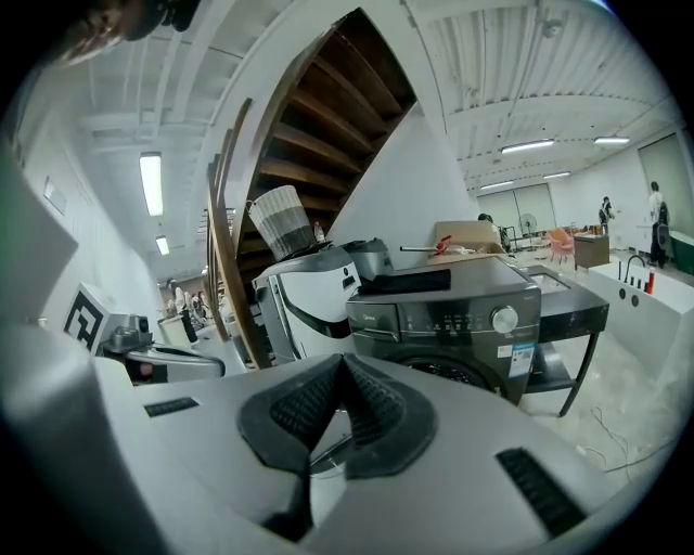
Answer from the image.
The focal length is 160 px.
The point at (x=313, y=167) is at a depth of 142 centimeters.
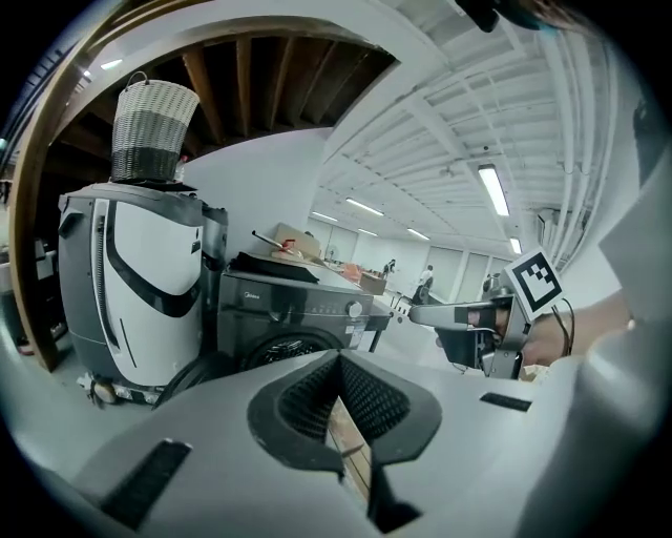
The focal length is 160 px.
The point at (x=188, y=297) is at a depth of 58 centimeters.
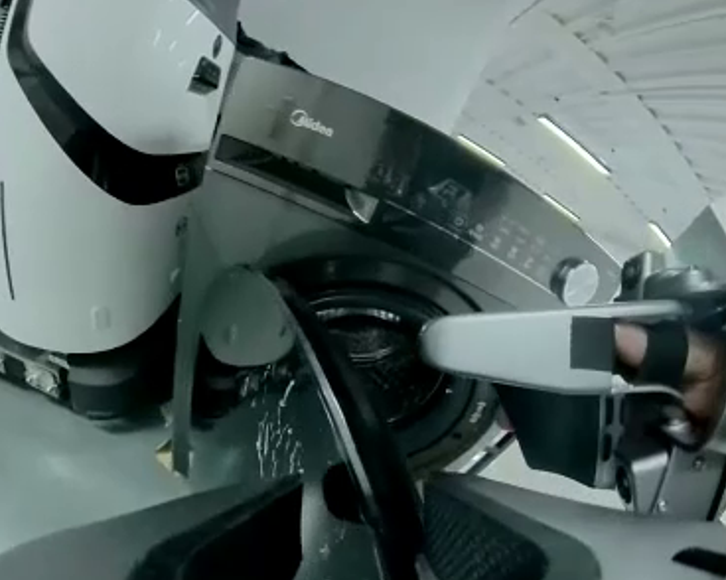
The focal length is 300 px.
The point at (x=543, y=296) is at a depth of 38 centimeters.
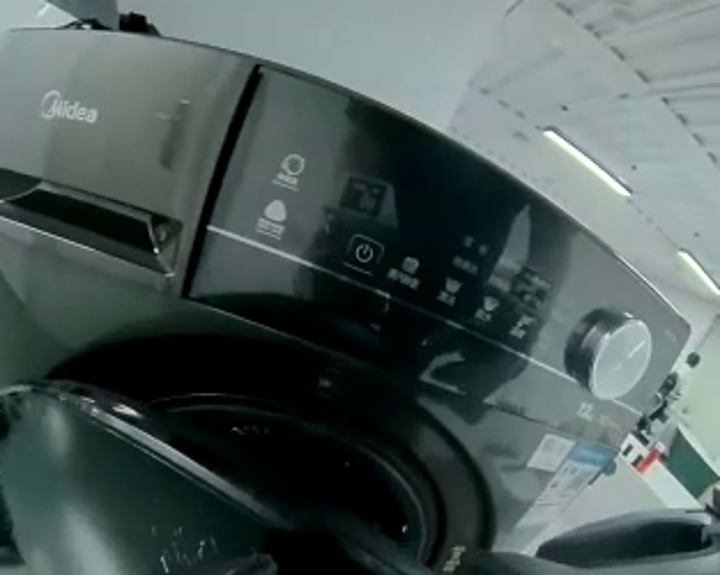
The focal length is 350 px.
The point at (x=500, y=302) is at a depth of 20 centimeters.
